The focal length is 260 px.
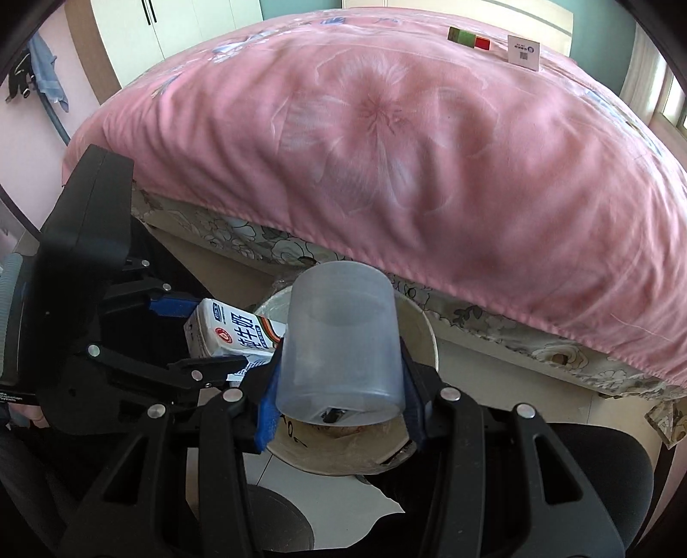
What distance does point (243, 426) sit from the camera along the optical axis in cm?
6.4

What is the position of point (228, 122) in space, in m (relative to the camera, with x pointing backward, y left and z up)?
(-0.175, 0.093, 0.132)

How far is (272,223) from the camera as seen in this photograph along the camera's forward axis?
0.800ft

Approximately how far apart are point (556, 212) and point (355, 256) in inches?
6.53

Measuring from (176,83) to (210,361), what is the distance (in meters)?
0.31

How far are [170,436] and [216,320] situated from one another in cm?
11.9

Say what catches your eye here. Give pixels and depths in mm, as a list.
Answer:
- cup (341,344): 84 mm
- pink-quilted bed (430,150): 143 mm

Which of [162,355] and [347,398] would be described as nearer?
[347,398]

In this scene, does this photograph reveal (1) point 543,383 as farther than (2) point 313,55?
Yes

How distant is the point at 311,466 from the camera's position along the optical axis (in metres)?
0.24

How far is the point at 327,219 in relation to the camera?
0.21m

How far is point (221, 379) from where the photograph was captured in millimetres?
148

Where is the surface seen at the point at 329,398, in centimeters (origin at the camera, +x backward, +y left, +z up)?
(-7.6, 0.3, -3.7)

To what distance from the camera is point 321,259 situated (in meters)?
0.34

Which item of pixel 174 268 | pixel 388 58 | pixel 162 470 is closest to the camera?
pixel 162 470

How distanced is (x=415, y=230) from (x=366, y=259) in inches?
2.16

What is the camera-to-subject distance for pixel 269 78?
6.36 inches

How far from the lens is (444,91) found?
0.13 meters
